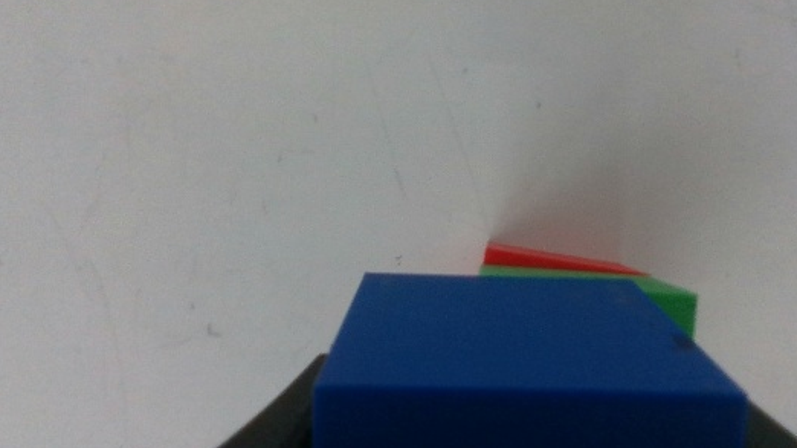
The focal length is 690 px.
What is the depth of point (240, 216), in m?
0.24
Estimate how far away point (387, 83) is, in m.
0.25
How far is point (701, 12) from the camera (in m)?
0.25
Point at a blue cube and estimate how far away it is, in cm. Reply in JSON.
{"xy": [530, 392], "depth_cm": 8.5}
